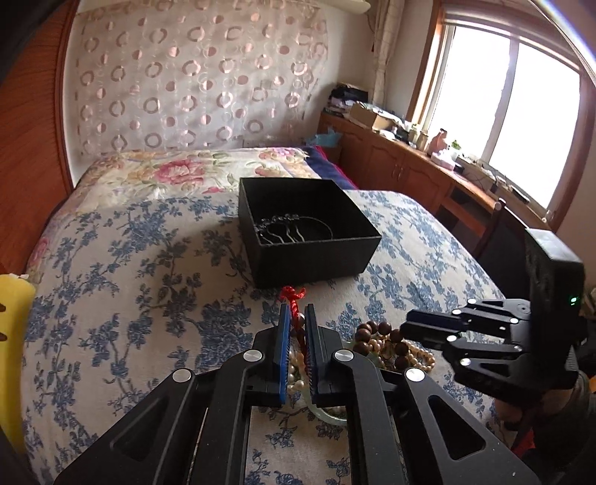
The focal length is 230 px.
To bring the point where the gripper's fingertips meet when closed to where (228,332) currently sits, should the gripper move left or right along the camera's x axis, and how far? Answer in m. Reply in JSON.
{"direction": "left", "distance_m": 0.058}

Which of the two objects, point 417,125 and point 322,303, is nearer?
point 322,303

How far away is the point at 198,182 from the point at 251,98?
4.211ft

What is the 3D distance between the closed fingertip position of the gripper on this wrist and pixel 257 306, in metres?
0.084

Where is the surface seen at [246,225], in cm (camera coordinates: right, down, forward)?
(-5.4, -2.9, 23.6)

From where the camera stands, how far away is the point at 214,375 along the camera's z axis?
0.229 ft

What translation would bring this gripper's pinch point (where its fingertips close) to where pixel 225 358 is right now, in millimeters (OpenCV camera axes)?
(-56, 47, 31)

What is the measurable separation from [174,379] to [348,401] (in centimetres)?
5.9

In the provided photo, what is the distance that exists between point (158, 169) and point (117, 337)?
1.109 meters

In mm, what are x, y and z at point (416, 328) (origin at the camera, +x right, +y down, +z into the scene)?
(99, 63, 167)

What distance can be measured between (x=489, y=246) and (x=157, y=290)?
3.184ft

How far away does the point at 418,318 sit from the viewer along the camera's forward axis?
0.183 metres

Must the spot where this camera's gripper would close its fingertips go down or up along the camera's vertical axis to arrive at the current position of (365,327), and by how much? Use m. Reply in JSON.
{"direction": "down", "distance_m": 0.029}

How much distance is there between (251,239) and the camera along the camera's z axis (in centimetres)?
20.8

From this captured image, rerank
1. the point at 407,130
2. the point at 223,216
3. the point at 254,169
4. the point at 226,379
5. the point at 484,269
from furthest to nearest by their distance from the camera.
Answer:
the point at 407,130 → the point at 254,169 → the point at 484,269 → the point at 223,216 → the point at 226,379

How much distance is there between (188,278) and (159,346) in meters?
0.076

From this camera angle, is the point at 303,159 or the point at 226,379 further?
the point at 303,159

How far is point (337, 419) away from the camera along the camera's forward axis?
0.134m

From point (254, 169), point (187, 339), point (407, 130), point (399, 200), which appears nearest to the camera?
point (187, 339)

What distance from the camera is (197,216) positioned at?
28.2cm

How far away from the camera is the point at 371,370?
0.069 metres

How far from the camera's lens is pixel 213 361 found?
0.513 feet

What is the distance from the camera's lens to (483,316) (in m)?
0.149

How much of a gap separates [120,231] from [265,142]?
6.662 ft

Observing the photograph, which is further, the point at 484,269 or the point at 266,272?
the point at 484,269

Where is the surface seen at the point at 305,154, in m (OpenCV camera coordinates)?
(0.050, -0.638, 1.380)

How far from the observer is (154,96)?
1.257 m
